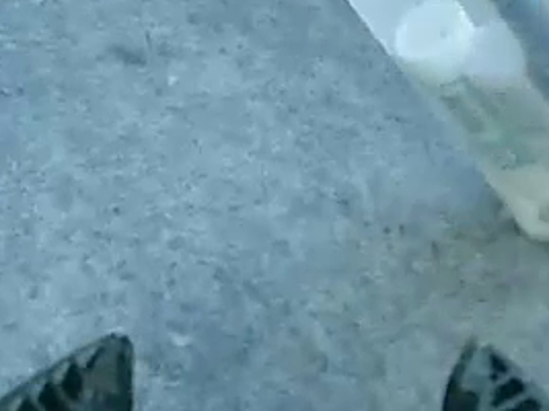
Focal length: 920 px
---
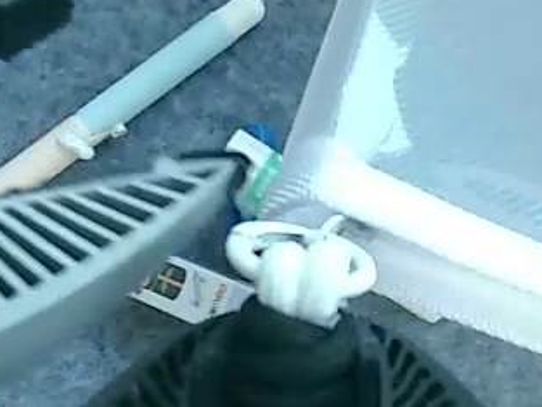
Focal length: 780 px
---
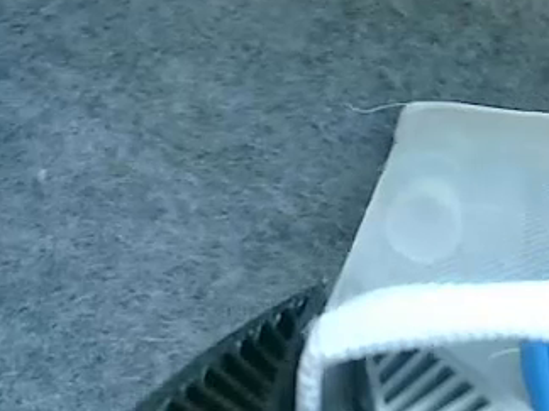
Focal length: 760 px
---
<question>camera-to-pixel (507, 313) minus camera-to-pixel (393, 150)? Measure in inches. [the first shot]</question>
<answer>Approximately -2.1 inches</answer>
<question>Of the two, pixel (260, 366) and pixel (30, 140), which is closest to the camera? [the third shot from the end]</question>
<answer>Pixel (260, 366)</answer>
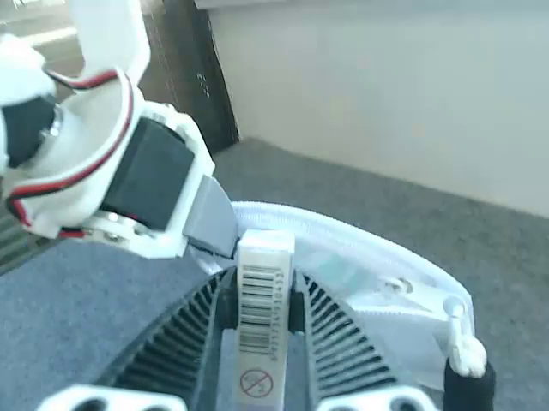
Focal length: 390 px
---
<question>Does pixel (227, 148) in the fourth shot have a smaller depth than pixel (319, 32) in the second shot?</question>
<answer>No</answer>
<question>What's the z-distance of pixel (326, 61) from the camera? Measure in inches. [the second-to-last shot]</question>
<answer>Approximately 12.0 inches</answer>
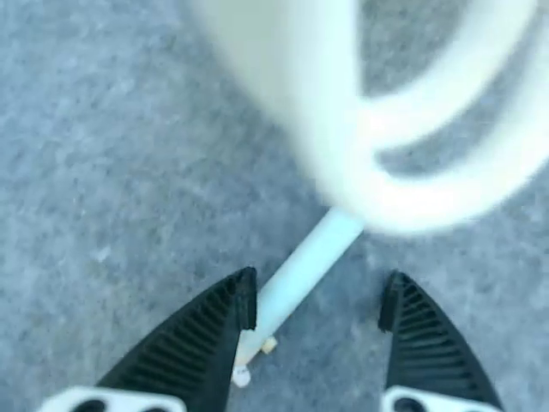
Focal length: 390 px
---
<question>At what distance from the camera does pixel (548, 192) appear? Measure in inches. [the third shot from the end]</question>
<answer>Approximately 10.6 inches</answer>
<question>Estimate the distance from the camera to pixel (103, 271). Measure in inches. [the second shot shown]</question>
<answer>Approximately 4.4 inches</answer>
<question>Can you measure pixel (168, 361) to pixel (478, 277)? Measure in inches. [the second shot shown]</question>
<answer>Approximately 2.4 inches</answer>
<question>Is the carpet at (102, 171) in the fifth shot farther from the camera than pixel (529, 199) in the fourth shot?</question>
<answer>No</answer>
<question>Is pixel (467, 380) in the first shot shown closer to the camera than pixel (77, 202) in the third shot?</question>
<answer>Yes</answer>
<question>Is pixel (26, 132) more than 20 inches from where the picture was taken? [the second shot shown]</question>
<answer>No</answer>
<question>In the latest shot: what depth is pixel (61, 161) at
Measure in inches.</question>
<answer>Approximately 6.3 inches</answer>
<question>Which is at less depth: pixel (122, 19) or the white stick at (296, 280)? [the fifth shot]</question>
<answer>The white stick at (296, 280)</answer>
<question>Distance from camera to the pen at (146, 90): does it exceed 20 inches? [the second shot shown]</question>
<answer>No</answer>
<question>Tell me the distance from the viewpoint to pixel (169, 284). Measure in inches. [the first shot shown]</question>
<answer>Approximately 11.8 inches</answer>
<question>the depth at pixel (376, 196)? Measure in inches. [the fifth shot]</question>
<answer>Approximately 5.0 inches</answer>
